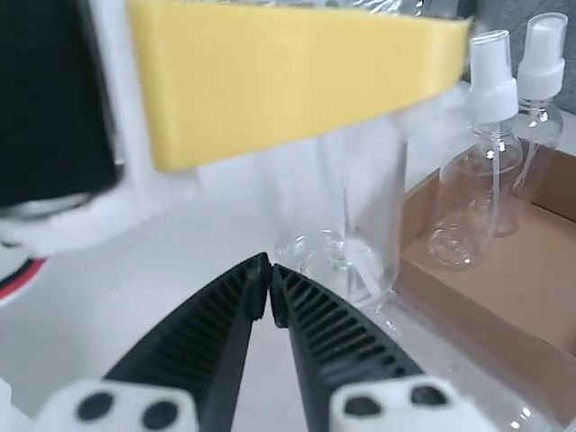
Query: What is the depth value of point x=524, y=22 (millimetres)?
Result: 411
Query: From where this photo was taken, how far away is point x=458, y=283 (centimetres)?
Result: 30.3
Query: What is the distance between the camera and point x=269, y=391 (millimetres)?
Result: 239
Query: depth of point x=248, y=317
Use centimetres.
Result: 11.9
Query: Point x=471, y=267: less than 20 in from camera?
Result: Yep
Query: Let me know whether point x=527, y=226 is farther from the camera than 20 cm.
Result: Yep
